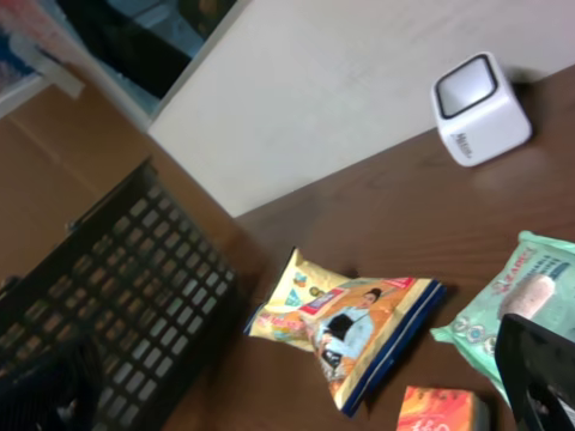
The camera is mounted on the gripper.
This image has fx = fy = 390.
measured depth of the point at (404, 370) (millimeters): 325
viewer distance to the point at (46, 36) (millimeters): 964
the point at (435, 248) depth from viewpoint (millimeters): 413
the point at (472, 98) distance from viewpoint (millimeters): 447
